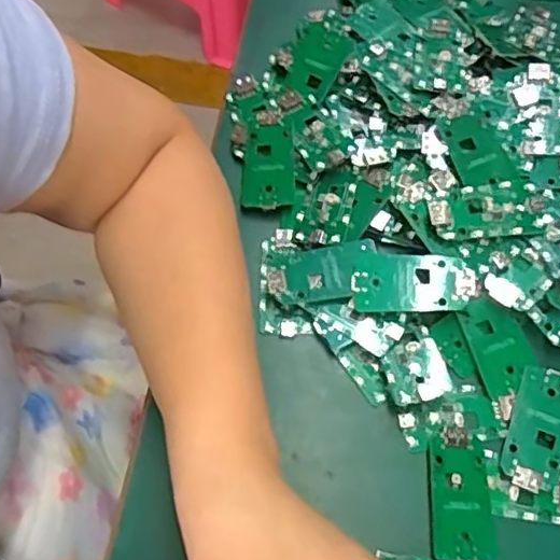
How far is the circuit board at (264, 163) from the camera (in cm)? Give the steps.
Endpoints: (270, 126), (266, 210)
Physical size ≈ 5.1 cm
Size in pixels = √((270 - 266)² + (210 - 126)²) = 84 px
Focal length ≈ 650 px
Distance from the camera = focal length × physical size / size in pixels = 650 × 5.1 / 84 = 39.5 cm
